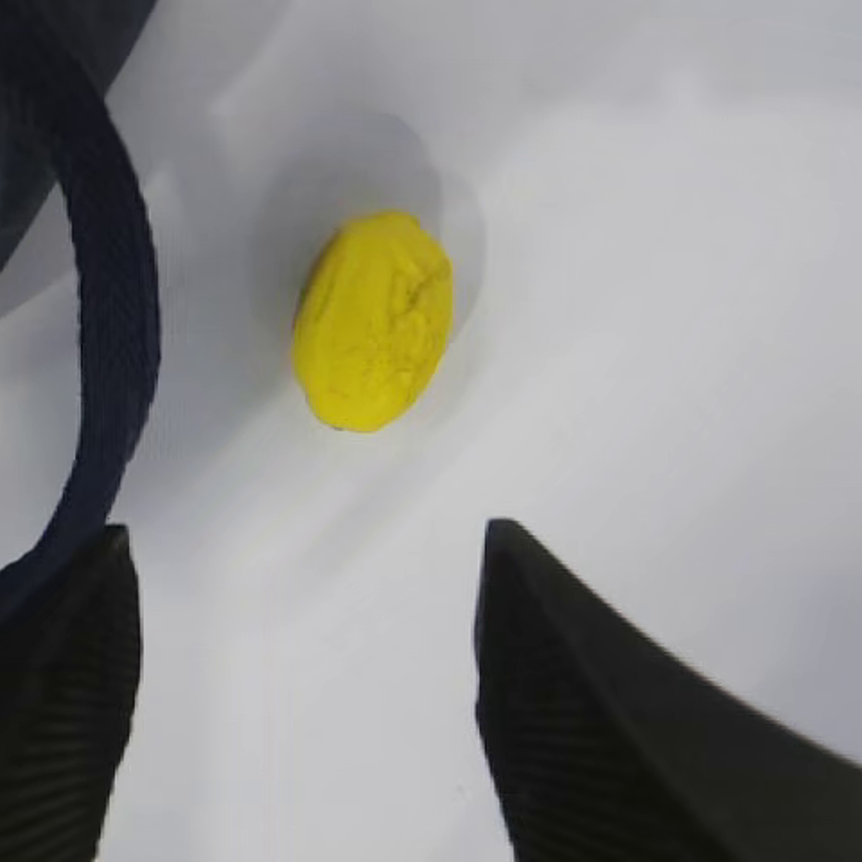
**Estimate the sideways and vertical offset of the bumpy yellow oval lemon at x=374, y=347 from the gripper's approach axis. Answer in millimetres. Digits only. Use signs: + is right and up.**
26, -27

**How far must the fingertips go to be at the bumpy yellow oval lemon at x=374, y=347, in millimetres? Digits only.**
162

